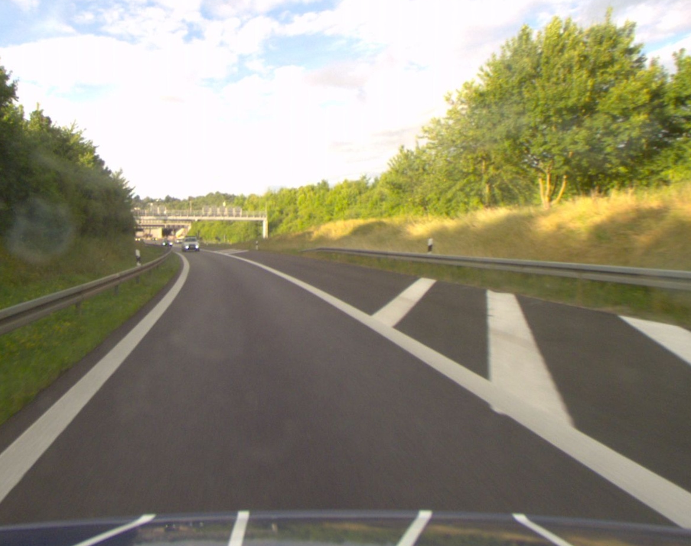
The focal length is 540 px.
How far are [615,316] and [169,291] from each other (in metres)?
12.1

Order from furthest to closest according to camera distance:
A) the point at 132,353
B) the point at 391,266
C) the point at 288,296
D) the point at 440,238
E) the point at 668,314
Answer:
the point at 440,238
the point at 391,266
the point at 288,296
the point at 668,314
the point at 132,353

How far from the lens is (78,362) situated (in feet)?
23.0

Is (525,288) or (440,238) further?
(440,238)

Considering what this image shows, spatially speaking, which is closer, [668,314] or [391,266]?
[668,314]

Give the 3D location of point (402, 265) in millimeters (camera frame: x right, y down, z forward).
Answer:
(2015, -350, 22168)

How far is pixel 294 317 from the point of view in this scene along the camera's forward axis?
10.8m

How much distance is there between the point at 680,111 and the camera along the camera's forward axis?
2484 centimetres

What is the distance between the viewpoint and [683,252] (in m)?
14.8

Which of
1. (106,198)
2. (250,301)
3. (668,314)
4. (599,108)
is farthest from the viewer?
(106,198)

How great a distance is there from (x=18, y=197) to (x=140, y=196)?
33.8 metres

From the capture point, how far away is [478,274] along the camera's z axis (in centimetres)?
1645

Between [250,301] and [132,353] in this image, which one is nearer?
[132,353]

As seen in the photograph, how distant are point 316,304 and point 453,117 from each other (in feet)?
80.0

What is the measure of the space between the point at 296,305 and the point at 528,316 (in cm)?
485

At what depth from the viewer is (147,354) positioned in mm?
7624

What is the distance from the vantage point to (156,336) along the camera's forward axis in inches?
353

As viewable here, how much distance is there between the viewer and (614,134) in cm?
2442

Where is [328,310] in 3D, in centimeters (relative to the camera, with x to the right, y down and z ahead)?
(-48, 80, 1180)

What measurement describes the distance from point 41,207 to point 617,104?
881 inches

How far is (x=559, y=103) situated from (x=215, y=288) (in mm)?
15978

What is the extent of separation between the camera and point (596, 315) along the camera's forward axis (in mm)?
10630

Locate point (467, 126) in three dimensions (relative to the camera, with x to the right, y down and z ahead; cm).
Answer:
(627, -804, 3069)
